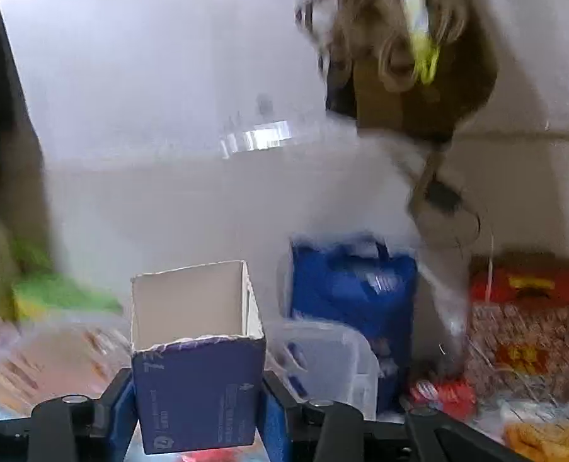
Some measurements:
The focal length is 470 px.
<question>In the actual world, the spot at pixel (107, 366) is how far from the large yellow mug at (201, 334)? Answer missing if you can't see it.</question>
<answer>missing</answer>
<question>In three-dimensional space, how far apart are the spot at pixel (178, 167) and the open-topped blue carton at (200, 391)? Answer missing if you can't see it.</question>
<answer>~37.2 inches</answer>
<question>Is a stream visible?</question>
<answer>no</answer>
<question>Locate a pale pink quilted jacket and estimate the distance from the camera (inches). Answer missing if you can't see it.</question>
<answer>missing</answer>
